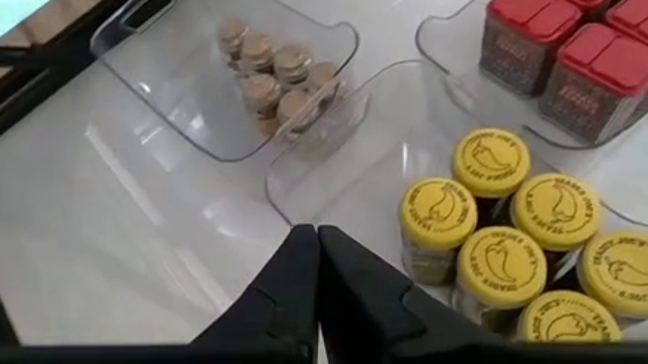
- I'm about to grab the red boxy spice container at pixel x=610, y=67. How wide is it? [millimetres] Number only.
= 74
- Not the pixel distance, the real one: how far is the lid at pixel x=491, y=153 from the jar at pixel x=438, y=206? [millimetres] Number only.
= 53
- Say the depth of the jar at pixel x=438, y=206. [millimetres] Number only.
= 317
